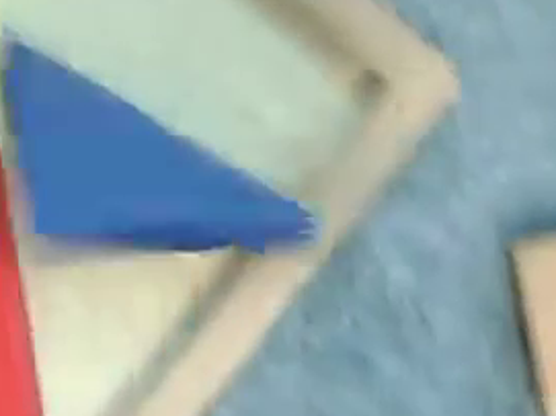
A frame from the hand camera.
Input: What distance separates the square wooden tray at (396, 78) from the camera?
Output: 6.7 inches
Input: How much distance separates the camera from the point at (442, 404)?
Output: 7.0 inches
Input: please estimate depth for the point at (429, 95)
Output: 6.7 inches
Input: What distance is the point at (347, 144) from the camera at?
Output: 6.8 inches
Input: I want to know how far the point at (327, 150) is from the camera.
Output: 6.9 inches
